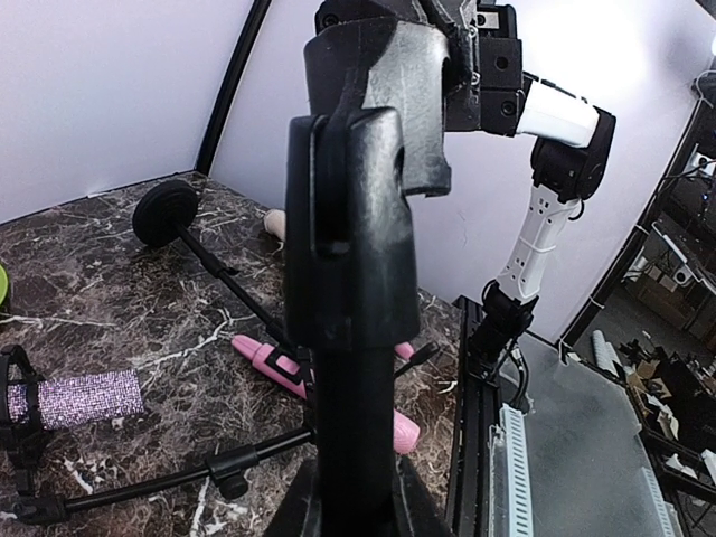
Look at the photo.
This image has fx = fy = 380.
Okay, point [520, 424] versus the purple glitter microphone at [81, 397]: which one's closer to the camera?
Answer: the purple glitter microphone at [81, 397]
Which has the larger distance to the camera, point [311, 450] or point [594, 442]?
Answer: point [594, 442]
Depth comparison between point [122, 480] and point [639, 154]: which is farther?
Answer: point [639, 154]
How much distance separates the camera from point [556, 321]? (Unit: centimetres) Round it.
Answer: approximately 82 centimeters
Depth to point [145, 416], please. (Unit: centimetres) Round it.
Answer: approximately 31 centimeters
How far apart are point [556, 321] and the purple glitter microphone at [81, 397] in real space, point to point? (Unit: centimetres) Round it.
Answer: approximately 92 centimeters
